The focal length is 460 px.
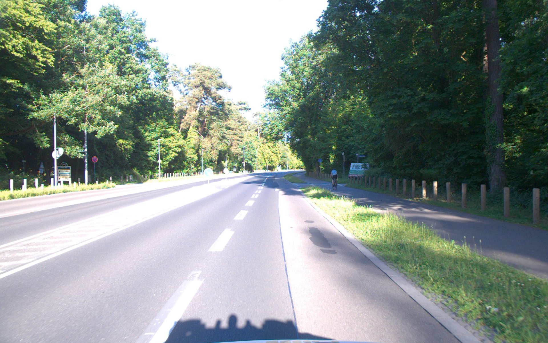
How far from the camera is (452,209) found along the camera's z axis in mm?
16986

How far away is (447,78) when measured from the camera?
22.5 meters

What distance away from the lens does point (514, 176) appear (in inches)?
764

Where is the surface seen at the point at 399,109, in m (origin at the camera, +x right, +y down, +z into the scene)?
(5.92, -2.79, 22.60)

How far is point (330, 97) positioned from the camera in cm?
7376

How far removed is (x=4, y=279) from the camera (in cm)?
638

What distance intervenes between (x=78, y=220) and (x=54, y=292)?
8417mm

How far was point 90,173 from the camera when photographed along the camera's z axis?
167 ft

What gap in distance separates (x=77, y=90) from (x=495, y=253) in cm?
3416

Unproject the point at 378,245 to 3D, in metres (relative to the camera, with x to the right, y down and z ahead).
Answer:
(2.09, 1.52, 9.58)

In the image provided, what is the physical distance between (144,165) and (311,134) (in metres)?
27.2

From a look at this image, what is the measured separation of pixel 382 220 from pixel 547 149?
6.46 metres

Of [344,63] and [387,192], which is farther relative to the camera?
[387,192]

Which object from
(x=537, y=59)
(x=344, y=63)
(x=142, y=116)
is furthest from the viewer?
(x=142, y=116)

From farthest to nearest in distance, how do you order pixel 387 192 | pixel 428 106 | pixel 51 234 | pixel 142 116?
pixel 142 116 > pixel 387 192 > pixel 428 106 > pixel 51 234

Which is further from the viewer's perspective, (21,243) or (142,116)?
(142,116)

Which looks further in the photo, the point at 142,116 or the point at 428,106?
the point at 142,116

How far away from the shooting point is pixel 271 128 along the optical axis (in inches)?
3049

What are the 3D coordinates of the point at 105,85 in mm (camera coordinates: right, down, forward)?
(-13874, -6325, 37030)

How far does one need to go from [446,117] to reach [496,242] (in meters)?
12.4

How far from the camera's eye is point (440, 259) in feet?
25.2

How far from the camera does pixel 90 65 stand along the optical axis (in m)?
38.9

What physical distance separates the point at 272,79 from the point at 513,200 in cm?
5986
